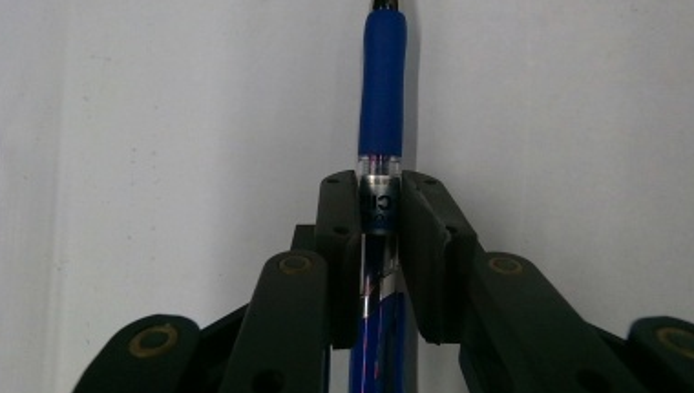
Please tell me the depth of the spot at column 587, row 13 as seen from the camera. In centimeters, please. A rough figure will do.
Approx. 10 cm.
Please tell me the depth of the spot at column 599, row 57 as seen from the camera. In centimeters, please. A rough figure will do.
Approx. 10 cm.
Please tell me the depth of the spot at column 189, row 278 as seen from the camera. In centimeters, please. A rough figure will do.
Approx. 12 cm.
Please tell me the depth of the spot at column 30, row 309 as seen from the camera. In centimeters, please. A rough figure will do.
Approx. 14 cm.
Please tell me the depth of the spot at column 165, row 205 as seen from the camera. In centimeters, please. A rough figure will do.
Approx. 13 cm.
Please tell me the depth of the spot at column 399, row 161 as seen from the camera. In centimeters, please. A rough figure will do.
Approx. 9 cm.
